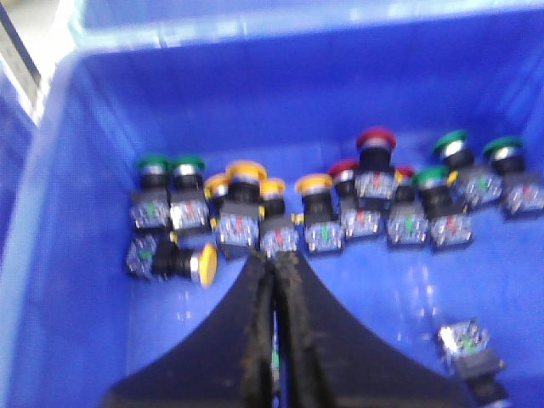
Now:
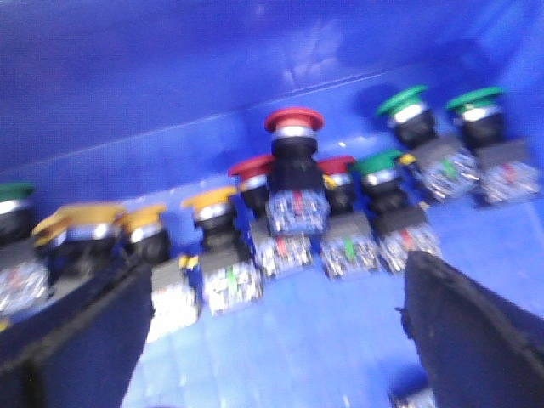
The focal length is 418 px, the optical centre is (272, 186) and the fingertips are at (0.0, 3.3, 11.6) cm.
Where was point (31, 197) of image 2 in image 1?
[201, 170]
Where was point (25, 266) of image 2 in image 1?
[196, 203]
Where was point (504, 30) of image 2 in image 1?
[521, 106]
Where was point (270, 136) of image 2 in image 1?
[358, 151]
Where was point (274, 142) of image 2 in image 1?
[361, 152]
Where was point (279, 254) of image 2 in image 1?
[358, 221]
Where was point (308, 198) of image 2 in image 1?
[384, 179]
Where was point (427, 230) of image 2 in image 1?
[466, 220]
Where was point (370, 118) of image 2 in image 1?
[427, 156]
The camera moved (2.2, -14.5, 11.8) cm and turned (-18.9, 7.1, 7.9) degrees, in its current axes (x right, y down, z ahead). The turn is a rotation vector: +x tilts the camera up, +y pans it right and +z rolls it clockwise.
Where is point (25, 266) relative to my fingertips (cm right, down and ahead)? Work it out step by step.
Same point in image 1: (196, 203)
Lens distortion: small
Without the rotation = (196, 203) rotated by (18.9, -7.1, -7.9) degrees = (130, 75)
Disparity in y = 75 - 266 = -191 px
Pixels from centre = 75 - 186 = -111 px
Depth = (focal length × move down - pixels from centre × move ahead) / disparity = (418 × (-14.5) - (-111) × 11.8) / (-191) = (-6061 - (-1309.8)) / (-191) = -4751.2 / (-191) = 24.9 cm
Right of the camera = (x - centre x) × depth / focal length = (25 - 272) × 24.9 / 418 = -14.7 cm
Down from the camera = (y - centre y) × depth / focal length = (266 - 186) × 24.9 / 418 = 4.8 cm
From the fingertips = (right, down, depth) - fingertips = (-14.7, 4.8, 24.9) - (0.0, 3.3, 11.6) = (-14.7, 1.5, 13.3) cm
Between the fingers? no
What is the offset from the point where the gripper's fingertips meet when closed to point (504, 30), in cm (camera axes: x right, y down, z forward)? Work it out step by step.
Same point in image 1: (521, 106)
Lens distortion: small
Without the rotation = (521, 106) rotated by (18.9, -7.1, -7.9) degrees = (460, -76)
Disparity in y = -76 - 30 = -106 px
Pixels from centre = -76 - 186 = -262 px
Depth = (focal length × move down - pixels from centre × move ahead) / disparity = (418 × (-14.5) - (-262) × 11.8) / (-106) = (-6061 - (-3091.6)) / (-106) = -2969.4 / (-106) = 28.0 cm
Right of the camera ≈ 15.3 cm
Down from the camera ≈ -10.3 cm
From the fingertips = (right, down, depth) - fingertips = (15.3, -10.3, 28.0) - (0.0, 3.3, 11.6) = (15.3, -13.6, 16.4) cm
Between the fingers? no
